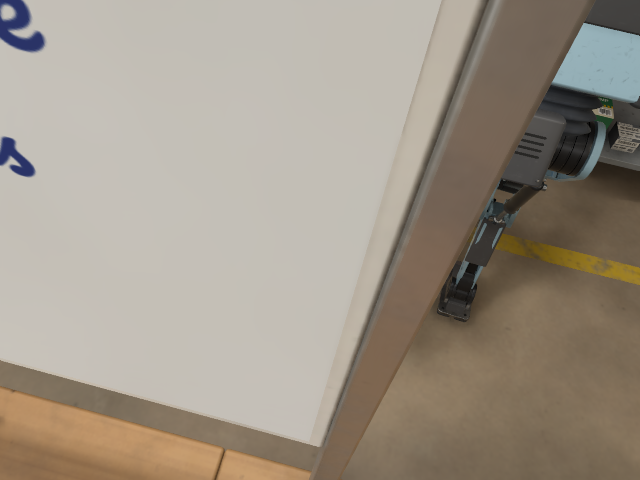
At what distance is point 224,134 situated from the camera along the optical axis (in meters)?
0.173

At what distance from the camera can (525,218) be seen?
195.9 cm

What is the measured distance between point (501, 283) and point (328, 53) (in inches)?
69.03

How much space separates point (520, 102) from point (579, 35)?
2.724 ft

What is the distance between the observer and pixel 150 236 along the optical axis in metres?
0.227

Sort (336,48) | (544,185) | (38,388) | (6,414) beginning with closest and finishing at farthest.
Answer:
(336,48)
(6,414)
(544,185)
(38,388)

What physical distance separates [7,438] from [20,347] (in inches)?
8.38

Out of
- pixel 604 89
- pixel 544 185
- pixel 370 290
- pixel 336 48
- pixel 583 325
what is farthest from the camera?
pixel 583 325

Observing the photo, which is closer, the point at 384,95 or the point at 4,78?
the point at 384,95

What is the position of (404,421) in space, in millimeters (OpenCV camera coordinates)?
(218, 468, 1515)

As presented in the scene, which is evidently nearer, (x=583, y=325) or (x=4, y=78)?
(x=4, y=78)

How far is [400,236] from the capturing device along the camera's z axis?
19.6 centimetres

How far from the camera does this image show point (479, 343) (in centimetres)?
166.9

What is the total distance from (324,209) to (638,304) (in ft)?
6.231

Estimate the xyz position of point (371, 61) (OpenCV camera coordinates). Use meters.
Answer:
(0.012, -0.043, 0.141)

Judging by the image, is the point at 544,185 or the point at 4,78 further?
the point at 544,185

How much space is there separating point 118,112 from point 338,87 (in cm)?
7.0

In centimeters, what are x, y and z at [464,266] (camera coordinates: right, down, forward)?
(39.5, 7.2, 160.4)

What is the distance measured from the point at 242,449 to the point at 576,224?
4.280 feet

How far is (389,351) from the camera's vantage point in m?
0.253

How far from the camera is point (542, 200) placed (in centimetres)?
201.5

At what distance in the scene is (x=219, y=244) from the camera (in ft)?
0.723

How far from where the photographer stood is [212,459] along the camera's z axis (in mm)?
530
